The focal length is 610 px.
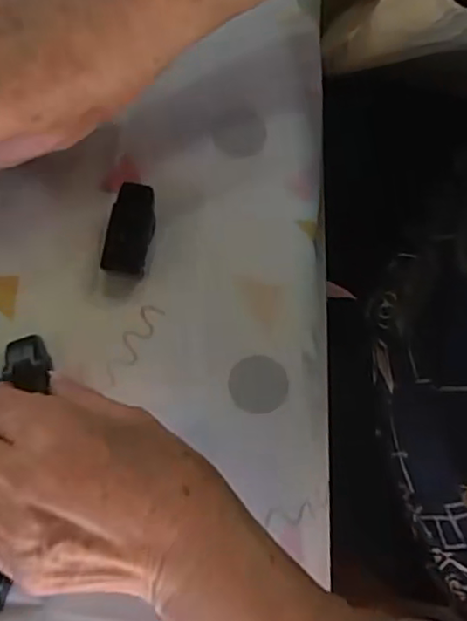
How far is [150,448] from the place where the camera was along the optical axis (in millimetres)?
262

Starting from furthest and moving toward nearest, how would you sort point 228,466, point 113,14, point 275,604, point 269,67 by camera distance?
point 269,67, point 228,466, point 113,14, point 275,604

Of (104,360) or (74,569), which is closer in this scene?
(74,569)

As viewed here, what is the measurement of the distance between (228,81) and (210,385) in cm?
17.8

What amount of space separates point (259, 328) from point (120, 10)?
0.177 meters

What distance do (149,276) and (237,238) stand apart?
55mm

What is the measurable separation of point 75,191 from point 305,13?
17.6 centimetres

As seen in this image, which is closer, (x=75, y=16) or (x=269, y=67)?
(x=75, y=16)

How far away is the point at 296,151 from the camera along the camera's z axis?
1.169 ft

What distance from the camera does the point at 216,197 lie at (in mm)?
349

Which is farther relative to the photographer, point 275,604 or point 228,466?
point 228,466

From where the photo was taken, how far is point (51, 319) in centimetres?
34.0

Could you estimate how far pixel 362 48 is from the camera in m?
0.427

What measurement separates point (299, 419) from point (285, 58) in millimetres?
214

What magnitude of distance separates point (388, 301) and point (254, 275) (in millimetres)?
114

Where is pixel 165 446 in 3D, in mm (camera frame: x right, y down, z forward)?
(-30, 58, 267)

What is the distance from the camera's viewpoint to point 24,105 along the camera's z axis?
27.6 cm

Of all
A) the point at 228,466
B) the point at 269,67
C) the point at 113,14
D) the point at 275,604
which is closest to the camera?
the point at 275,604

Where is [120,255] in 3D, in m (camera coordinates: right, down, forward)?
(-0.062, -0.031, 0.331)

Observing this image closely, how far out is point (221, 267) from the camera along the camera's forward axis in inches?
13.58

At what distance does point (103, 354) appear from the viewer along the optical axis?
13.29 inches

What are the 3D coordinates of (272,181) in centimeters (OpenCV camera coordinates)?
(2.2, -7.6, 35.3)

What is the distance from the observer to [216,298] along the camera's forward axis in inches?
13.53
